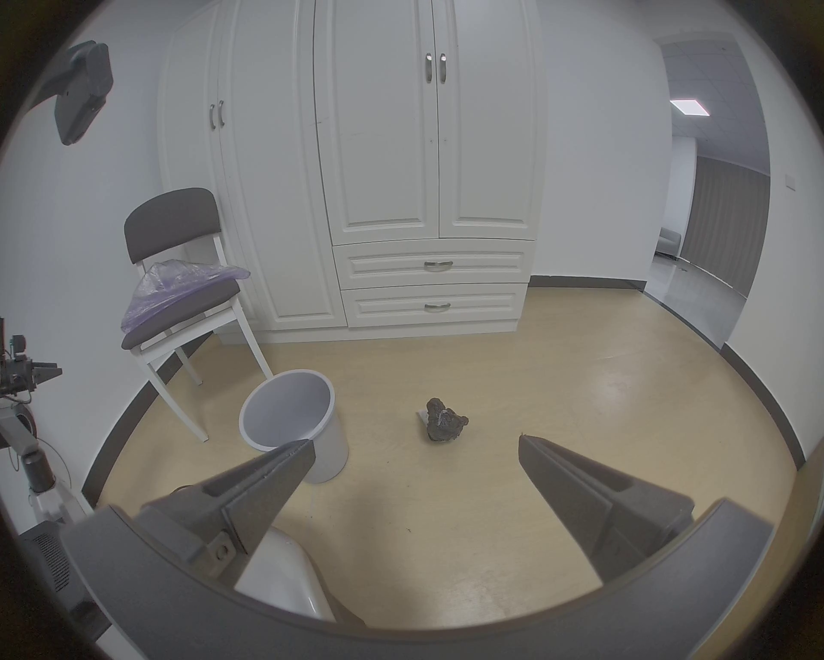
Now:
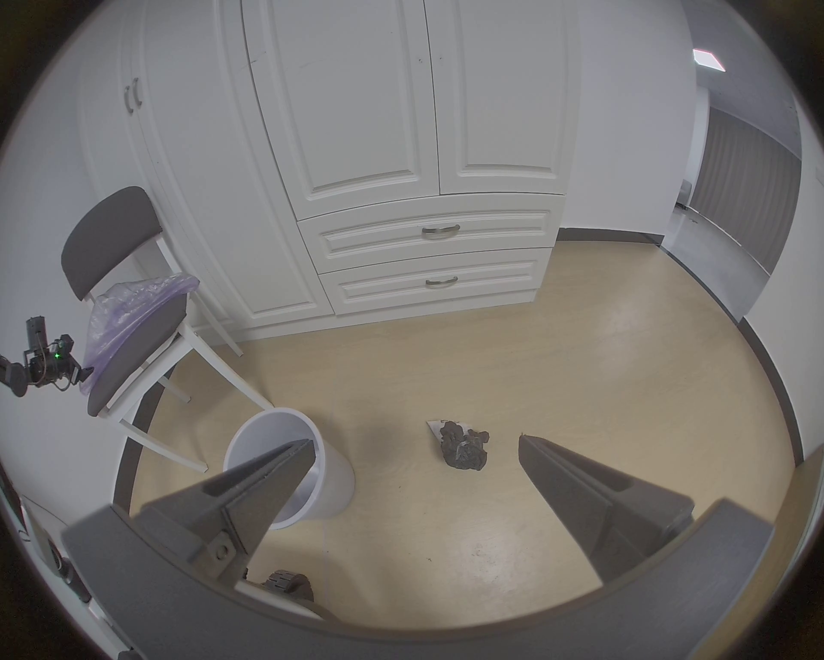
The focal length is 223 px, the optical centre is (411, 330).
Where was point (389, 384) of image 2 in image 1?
[388, 383]
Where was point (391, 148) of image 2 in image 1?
[407, 201]
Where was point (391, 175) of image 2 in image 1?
[405, 221]
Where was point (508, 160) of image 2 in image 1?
[490, 214]
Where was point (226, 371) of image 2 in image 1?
[255, 347]
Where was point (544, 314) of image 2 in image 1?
[525, 341]
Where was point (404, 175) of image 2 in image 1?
[414, 221]
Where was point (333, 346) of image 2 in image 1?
[342, 353]
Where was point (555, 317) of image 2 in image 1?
[534, 343]
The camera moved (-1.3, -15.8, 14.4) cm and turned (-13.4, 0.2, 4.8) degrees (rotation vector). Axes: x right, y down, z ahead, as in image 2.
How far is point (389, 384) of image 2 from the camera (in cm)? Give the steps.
In image 1: (388, 383)
Lens distortion: small
With the camera's turn undone = (388, 383) rotated by (13.4, -0.2, -4.8) degrees = (390, 332)
Parallax in y = 332 − 384 = -52 px
Pixels from centre = 332 − 330 = 2 px
Depth = (focal length × move down − pixels from centre × move ahead) / parallax = (223 × (-15.8) − 2 × 14.4) / (-52) = (-3523.4 − 28.8) / (-52) = -3552.2 / (-52) = 68.3 cm
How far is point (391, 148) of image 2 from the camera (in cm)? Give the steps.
In image 1: (407, 201)
Lens distortion: too large to triangulate
Depth by eye ≈ 43.6 cm
